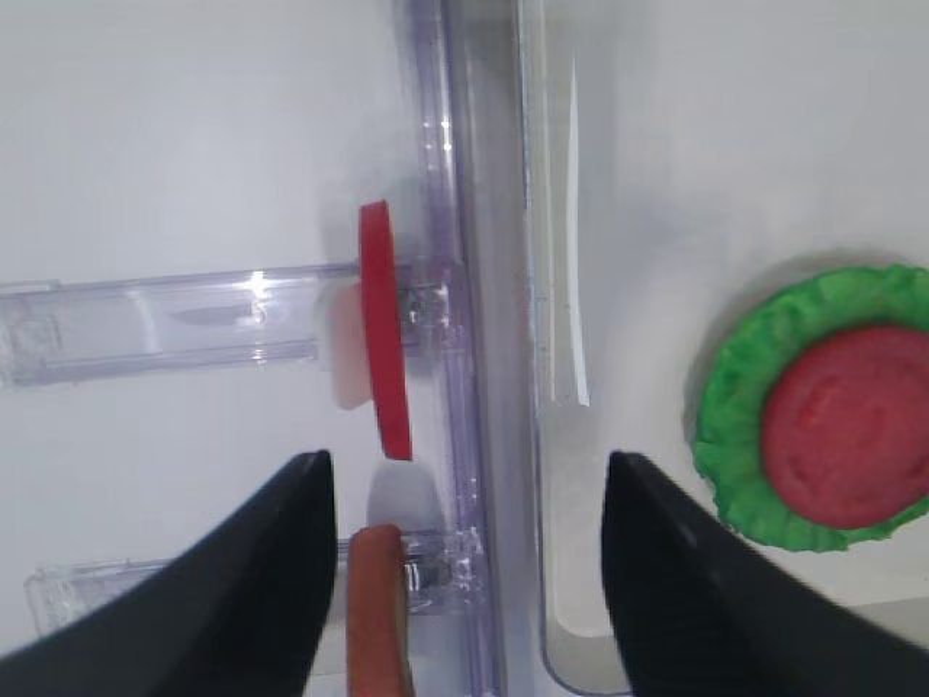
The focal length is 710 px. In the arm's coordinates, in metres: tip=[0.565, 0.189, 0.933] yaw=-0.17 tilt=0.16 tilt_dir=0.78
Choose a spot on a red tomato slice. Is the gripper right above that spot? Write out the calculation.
Red tomato slice: pixel (846, 413)
Going straight down, the gripper lands at: (427, 295)
Error right in the picture ~ 0.152 m
Error up in the picture ~ -0.042 m
Picture right, in the arm's axes = (cos(yaw), sin(yaw)) = (cos(-0.17), sin(-0.17)) = (0.986, -0.169)
Picture up, in the arm's axes = (-sin(yaw), cos(yaw)) = (0.169, 0.986)
Move = error right * picture right + error up * picture up = 0.152 * (0.986, -0.169) + (-0.042) * (0.169, 0.986) = (0.143, -0.067) m
Target = tip + move = (0.565, 0.189) + (0.143, -0.067) = (0.708, 0.122) m
Length of the move = sqrt(0.143**2 + (-0.067)**2) = 0.158 m
Lined up (within 0.02 m)? 0.158 >= 0.02, so no
